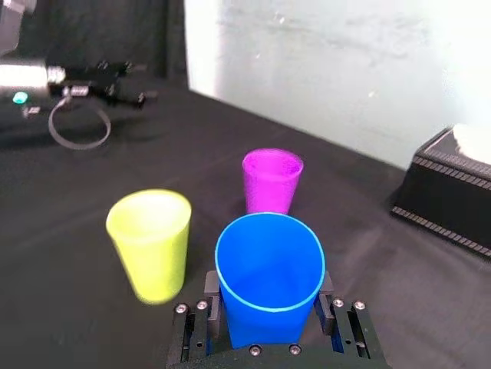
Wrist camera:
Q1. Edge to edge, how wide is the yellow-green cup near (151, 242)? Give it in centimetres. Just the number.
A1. 5.8

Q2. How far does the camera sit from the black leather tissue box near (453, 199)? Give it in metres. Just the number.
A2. 0.338

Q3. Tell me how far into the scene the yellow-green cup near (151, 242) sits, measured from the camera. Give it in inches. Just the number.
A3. 8.3

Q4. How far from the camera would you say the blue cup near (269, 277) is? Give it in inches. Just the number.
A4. 7.9

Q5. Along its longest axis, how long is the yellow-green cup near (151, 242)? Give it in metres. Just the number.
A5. 0.097

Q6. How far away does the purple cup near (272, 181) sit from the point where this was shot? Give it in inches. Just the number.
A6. 11.8

